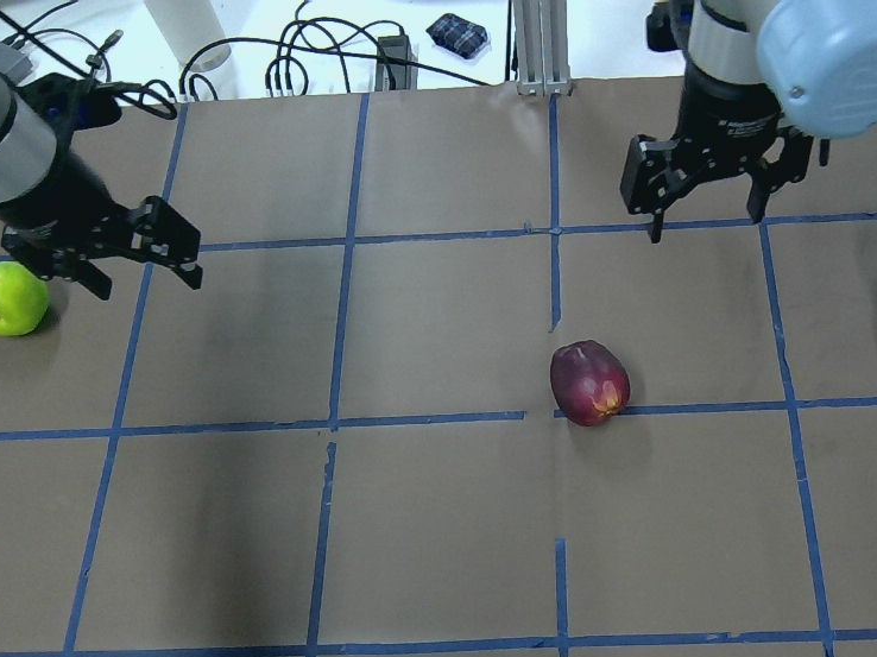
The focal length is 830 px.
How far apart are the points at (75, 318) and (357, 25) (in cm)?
60.7
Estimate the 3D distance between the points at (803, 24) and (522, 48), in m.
0.666
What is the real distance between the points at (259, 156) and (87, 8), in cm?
53.6
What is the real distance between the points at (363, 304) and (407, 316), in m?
0.054
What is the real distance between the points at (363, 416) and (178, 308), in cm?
26.7
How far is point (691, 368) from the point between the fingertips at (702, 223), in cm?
20.8
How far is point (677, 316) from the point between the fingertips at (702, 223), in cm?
21.1
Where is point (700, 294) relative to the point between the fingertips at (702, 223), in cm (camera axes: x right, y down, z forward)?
3.9, 2.7, 21.3
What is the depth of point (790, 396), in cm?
87.7
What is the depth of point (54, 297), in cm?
97.9
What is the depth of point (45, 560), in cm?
84.9
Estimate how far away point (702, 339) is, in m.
0.911
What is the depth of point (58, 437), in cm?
90.3
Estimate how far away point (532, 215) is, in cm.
99.1
